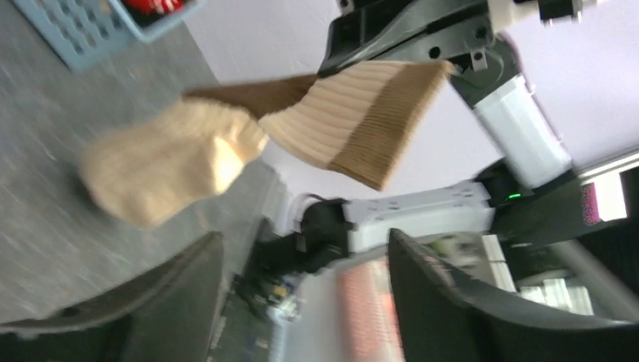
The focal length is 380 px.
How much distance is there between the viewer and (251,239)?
1.849ft

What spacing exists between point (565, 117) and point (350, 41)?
0.721 meters

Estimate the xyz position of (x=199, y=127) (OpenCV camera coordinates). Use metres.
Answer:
(-0.088, -0.039, 0.275)

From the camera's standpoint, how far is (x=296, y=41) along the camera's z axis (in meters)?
0.734

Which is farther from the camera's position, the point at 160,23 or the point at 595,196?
the point at 595,196

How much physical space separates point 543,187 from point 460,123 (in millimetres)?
327

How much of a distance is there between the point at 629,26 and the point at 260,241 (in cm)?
78.1

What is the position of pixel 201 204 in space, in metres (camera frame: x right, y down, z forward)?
(-0.150, 0.030, 0.474)

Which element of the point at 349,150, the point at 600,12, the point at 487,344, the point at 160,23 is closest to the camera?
the point at 487,344

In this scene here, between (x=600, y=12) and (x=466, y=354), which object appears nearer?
(x=466, y=354)

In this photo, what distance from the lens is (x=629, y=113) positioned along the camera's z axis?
788mm

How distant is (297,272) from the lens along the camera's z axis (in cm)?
53.7

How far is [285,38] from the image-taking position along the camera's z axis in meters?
0.732

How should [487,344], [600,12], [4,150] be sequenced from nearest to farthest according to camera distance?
[487,344], [4,150], [600,12]

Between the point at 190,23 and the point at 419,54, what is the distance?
1.974 feet

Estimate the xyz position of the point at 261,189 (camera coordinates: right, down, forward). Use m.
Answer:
(-0.108, 0.015, 0.696)

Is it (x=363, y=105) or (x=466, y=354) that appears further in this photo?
(x=363, y=105)

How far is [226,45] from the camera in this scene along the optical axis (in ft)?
2.406

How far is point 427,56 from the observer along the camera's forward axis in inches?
9.83

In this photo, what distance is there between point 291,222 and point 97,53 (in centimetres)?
49.8

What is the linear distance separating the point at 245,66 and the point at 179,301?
713mm

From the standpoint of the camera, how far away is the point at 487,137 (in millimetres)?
800

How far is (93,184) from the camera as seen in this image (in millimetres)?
296
